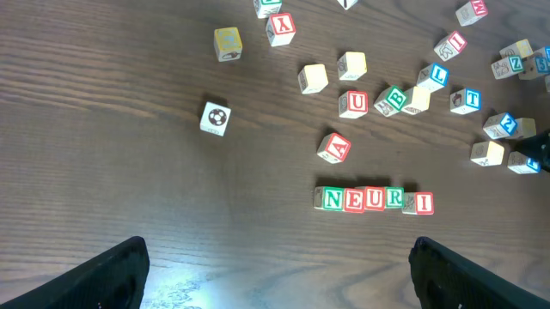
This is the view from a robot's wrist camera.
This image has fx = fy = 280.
left/right distance from the fingertips to the red-faced cube at (354, 99)
a) left by 4.2 in b) right by 4.2 in
Answer: b
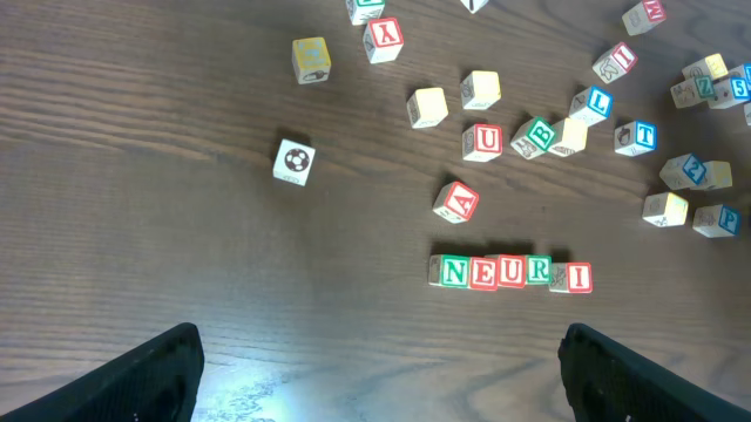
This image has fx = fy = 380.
left/right distance from the fingertips to the red-faced cube at (484, 135)
a) left by 4.2 in b) right by 4.2 in
Answer: b
